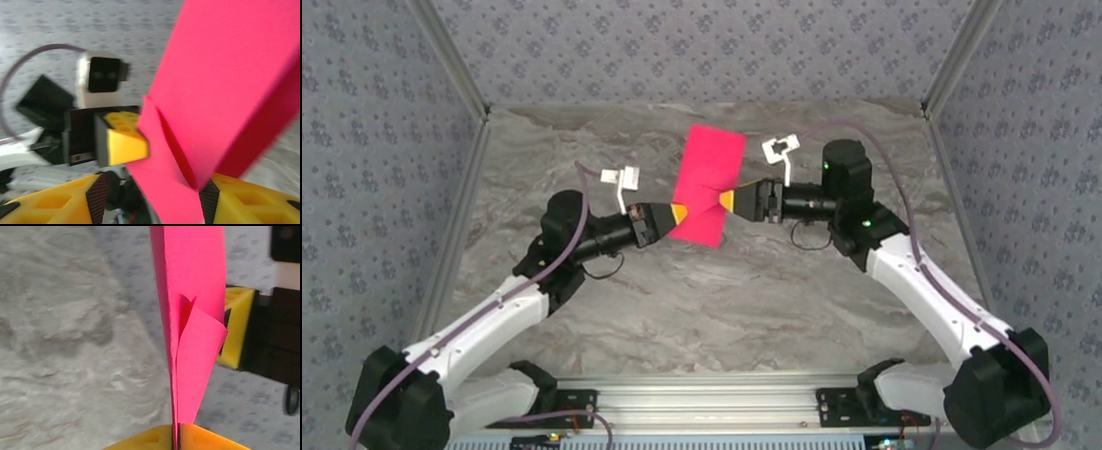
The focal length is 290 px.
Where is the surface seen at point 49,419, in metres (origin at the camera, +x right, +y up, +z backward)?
(-0.132, -0.108, -0.388)

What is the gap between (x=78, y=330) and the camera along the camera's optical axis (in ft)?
1.737

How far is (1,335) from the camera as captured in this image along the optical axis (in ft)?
1.286

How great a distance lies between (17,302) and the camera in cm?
44.5

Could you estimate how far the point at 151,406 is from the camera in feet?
1.965

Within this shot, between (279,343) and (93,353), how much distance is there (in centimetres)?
38.4

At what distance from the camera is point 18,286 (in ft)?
1.514

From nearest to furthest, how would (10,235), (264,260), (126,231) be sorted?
1. (10,235)
2. (264,260)
3. (126,231)

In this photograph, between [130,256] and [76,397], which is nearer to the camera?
[76,397]

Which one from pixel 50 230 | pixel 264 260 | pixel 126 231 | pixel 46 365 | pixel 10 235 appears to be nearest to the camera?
pixel 46 365

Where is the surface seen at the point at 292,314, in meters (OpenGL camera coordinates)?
(0.100, 0.016, -0.195)

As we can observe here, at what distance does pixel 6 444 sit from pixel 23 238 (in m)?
0.363

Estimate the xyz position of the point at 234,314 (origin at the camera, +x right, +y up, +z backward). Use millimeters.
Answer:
(53, 15, -176)

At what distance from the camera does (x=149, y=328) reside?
31.83 inches

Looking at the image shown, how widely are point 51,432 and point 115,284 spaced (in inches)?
17.45

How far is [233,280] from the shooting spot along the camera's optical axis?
0.697 metres

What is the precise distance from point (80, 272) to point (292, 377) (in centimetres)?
52.9

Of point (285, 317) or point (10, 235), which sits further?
point (10, 235)

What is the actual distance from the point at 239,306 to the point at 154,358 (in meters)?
0.545

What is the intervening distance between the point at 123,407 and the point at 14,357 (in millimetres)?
213

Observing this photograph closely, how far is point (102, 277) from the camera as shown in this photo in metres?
0.699

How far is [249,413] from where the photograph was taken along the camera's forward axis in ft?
2.402

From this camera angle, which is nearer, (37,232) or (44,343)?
(44,343)
